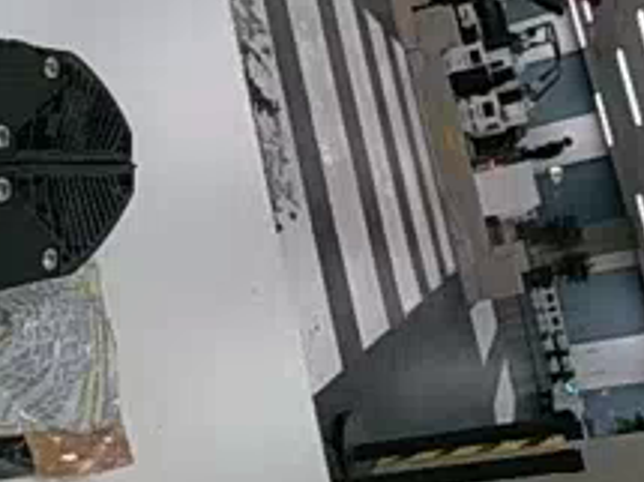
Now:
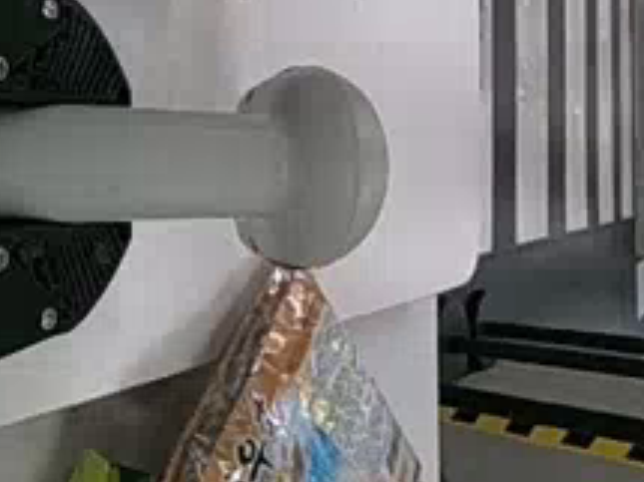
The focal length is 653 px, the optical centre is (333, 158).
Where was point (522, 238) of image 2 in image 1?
[368, 341]
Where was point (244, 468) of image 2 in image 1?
out of view
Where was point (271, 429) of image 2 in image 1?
out of view
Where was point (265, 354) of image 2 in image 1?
out of view
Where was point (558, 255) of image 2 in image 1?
[402, 340]
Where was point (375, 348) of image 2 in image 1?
out of view
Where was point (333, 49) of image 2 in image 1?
out of view
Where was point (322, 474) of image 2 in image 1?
out of view
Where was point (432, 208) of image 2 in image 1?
out of view
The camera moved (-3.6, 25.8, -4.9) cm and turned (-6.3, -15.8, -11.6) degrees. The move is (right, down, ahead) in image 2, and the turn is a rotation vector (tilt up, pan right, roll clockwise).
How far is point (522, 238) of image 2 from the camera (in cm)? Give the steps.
Match in image 1: (368, 341)
Lens distortion: small
Corrected for the turn = (368, 341) rotated by (6.3, 15.8, 11.6) degrees = (520, 294)
Disparity in y = 294 − 238 = 56 px
Pixels from centre = 294 − 158 = 136 px
Depth = (focal length × move down − pixels from centre × move ahead) / disparity = (653 × 25.8 − 136 × (-4.9)) / 56 = (16847.4 − (-666.4)) / 56 = 17513.8 / 56 = 312.7 cm
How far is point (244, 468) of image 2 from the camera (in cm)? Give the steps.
Match in image 1: out of view, so can't triangulate
Estimated depth ≈ 26.2 cm
